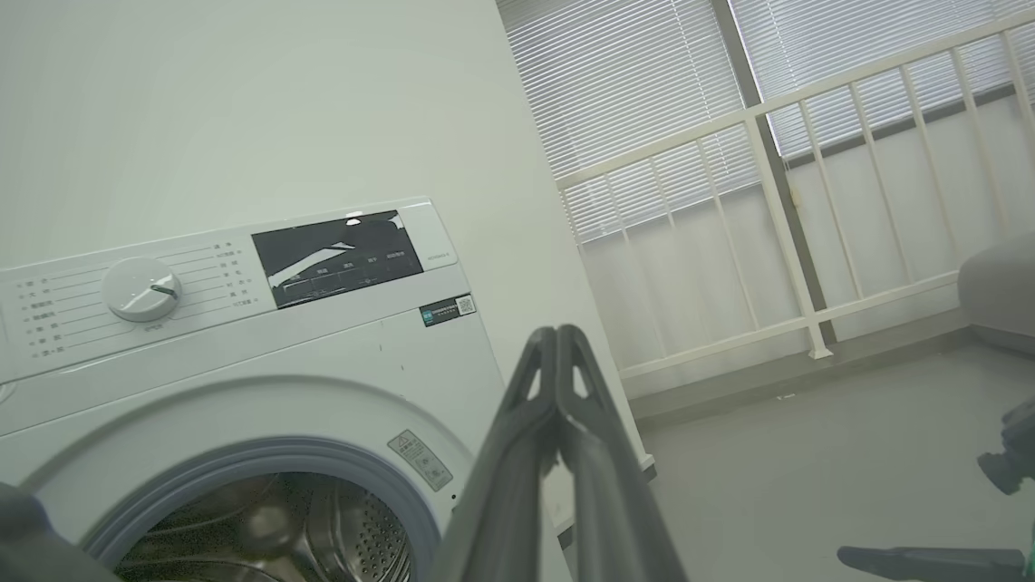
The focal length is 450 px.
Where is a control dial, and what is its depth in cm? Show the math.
Position in the image: (140, 289)
Edge pixels: (140, 257), (140, 323)
Size in pixels = 323 - 257 = 66 px
Actual size ≈ 5.9 cm
Depth = focal length * actual size / size in pixels = 450 * 5.9 / 66 = 40.2 cm
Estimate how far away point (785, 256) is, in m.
1.797
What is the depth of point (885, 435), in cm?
122.8
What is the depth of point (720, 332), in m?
1.959
